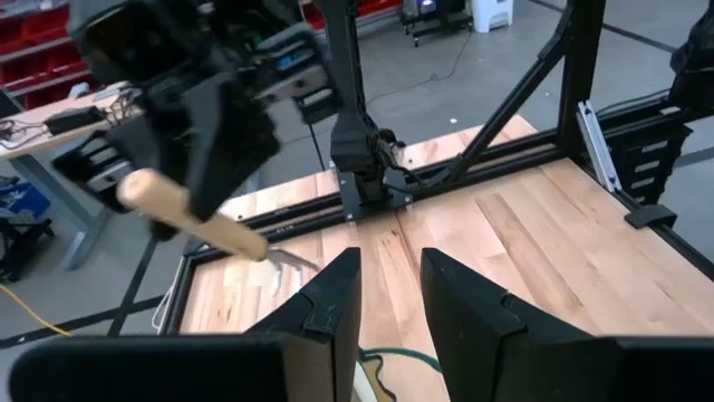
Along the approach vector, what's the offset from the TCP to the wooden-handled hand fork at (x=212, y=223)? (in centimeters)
about 7.8 centimeters
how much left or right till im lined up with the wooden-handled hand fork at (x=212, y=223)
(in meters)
left 0.088 meters
